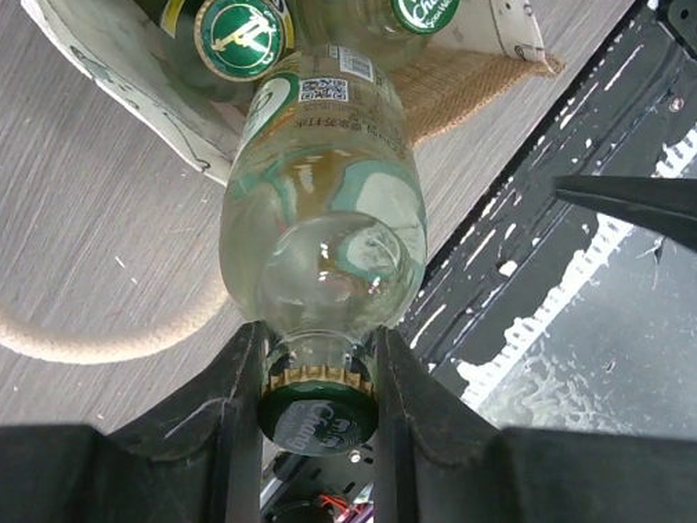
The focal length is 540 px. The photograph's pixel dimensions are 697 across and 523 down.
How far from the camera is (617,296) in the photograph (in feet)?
1.637

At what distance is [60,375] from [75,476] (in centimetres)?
42.5

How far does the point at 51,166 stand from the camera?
340 mm

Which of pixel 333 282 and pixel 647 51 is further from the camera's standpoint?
pixel 647 51

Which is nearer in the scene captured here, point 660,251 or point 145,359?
point 145,359

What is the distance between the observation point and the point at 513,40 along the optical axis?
23.6cm

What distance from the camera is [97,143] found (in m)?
0.341

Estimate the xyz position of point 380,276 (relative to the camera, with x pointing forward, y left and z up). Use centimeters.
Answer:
(14.2, -0.8, -0.4)

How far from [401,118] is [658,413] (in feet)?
1.748

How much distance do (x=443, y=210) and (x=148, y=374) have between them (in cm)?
26.3

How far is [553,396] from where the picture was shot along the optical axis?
529mm

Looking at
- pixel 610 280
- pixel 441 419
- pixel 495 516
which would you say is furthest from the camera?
pixel 610 280

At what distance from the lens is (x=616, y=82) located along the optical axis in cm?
41.7

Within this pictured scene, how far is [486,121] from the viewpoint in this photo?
403 mm

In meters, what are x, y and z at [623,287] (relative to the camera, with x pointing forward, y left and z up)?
(0.496, -0.247, -0.023)

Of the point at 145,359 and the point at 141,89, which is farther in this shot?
the point at 145,359

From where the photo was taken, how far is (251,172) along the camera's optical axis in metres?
0.156

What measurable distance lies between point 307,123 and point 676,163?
411mm

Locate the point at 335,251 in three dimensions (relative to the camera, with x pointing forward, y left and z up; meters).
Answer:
(0.138, 0.003, 0.003)

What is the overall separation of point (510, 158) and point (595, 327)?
19.3cm

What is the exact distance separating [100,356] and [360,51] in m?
0.159

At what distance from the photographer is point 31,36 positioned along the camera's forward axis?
30.9 cm

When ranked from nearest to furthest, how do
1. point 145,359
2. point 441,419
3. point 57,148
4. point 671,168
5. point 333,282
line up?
point 441,419
point 333,282
point 57,148
point 145,359
point 671,168
